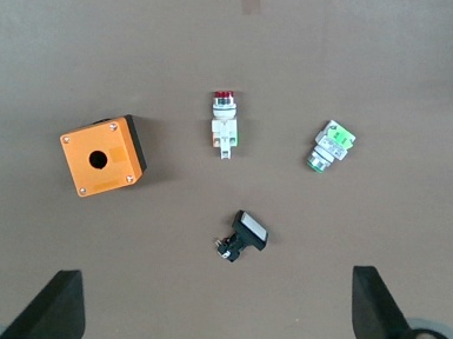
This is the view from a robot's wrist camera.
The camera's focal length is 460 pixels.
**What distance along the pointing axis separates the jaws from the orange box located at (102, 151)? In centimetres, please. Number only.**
36.6

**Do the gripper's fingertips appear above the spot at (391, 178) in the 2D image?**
no

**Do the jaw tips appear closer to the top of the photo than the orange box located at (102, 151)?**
no

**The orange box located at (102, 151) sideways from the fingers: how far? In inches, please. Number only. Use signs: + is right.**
-6.3

